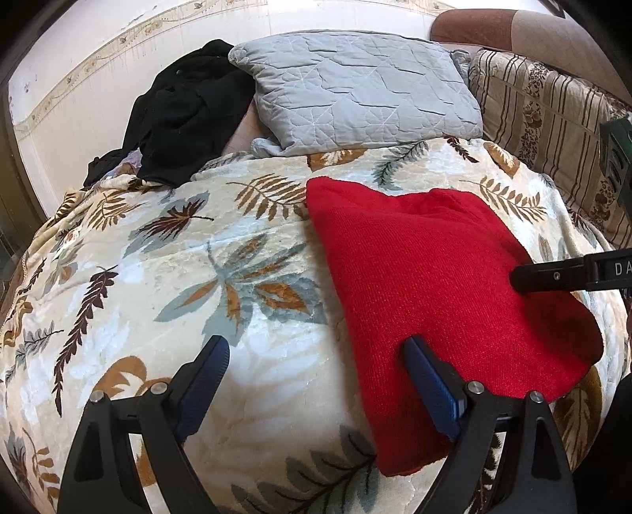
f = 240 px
**Question:** As seen in the photo, which lies farther from the camera: the surface at (256, 414) or the grey quilted pillow located at (356, 87)?
**Answer:** The grey quilted pillow located at (356, 87) sits farther back.

**Question:** which is deeper the surface at (251, 138) or the surface at (316, 388)
**Answer:** I think the surface at (251, 138).

**Question:** Does the surface at (322, 266) appear closer to the camera than the surface at (168, 220) in this picture?
**Answer:** Yep.

**Question:** Where in the image do you see the leaf-print blanket, and how far from the camera (in meters)?
**Answer:** (198, 277), 0.233 meters

**Question:** what's the real distance the red knit garment located at (435, 277) to the surface at (222, 106)
**Answer:** Roughly 0.545 meters in a straight line.

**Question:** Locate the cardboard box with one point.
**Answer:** I don't see a cardboard box.

